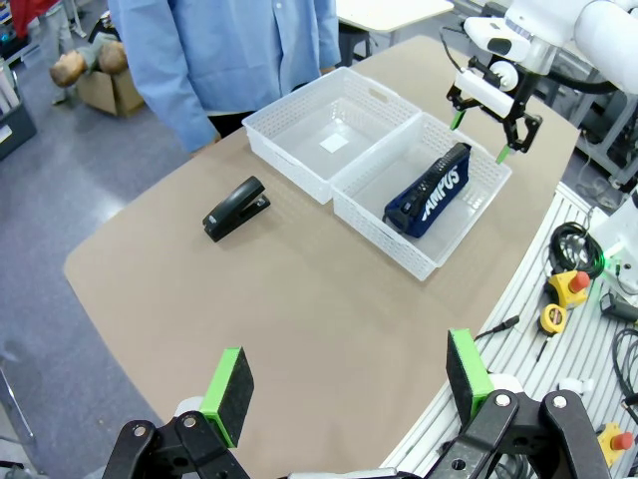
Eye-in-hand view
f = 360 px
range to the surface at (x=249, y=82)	68cm
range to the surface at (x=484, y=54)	285cm
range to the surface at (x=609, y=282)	72cm
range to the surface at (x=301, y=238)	59cm
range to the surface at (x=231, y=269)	55cm
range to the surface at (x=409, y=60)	92cm
